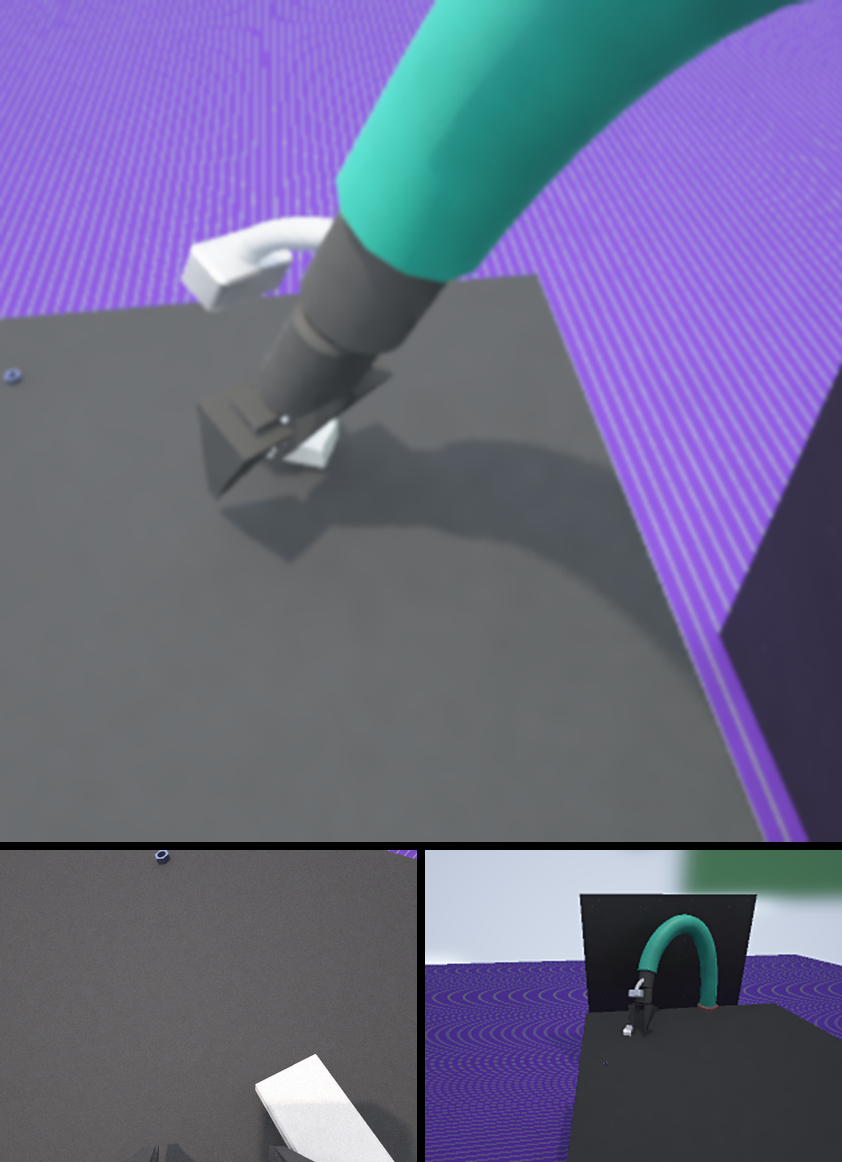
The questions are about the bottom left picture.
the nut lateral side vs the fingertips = left
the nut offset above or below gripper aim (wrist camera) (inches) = up: 7
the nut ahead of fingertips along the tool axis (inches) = 4
